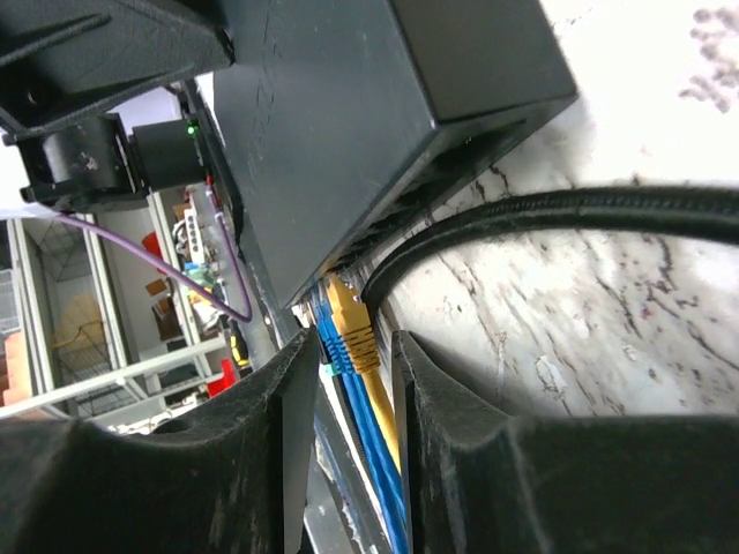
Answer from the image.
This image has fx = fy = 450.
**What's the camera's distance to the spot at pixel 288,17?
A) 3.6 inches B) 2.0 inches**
A

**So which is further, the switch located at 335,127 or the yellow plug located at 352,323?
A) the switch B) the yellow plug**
B

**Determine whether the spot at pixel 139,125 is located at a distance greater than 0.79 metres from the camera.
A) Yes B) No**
B

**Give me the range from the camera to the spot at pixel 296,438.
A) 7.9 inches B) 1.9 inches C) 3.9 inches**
C

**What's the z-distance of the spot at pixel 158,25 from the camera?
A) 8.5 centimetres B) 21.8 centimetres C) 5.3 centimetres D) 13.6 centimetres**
D

